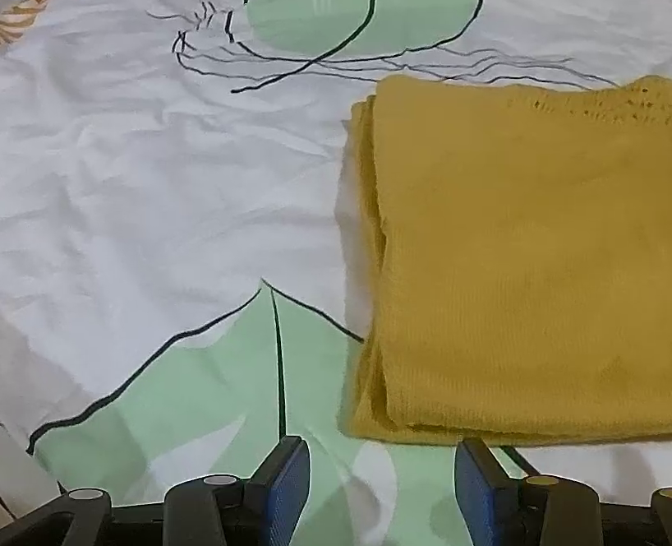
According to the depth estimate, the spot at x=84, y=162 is 14 inches from the camera.
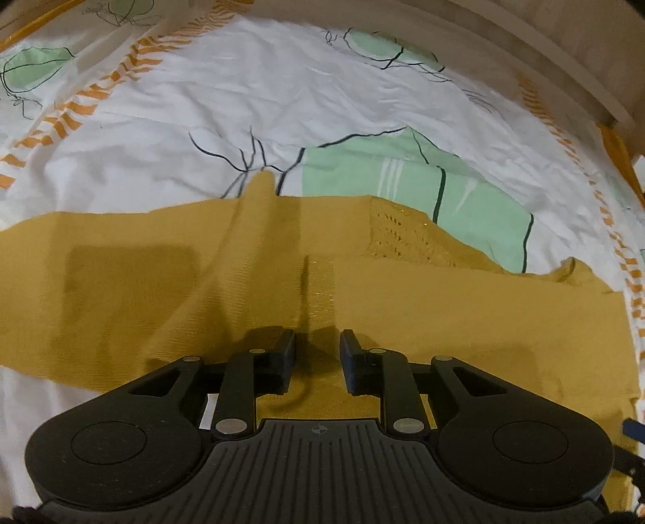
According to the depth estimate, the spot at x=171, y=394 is 3 inches from the camera.
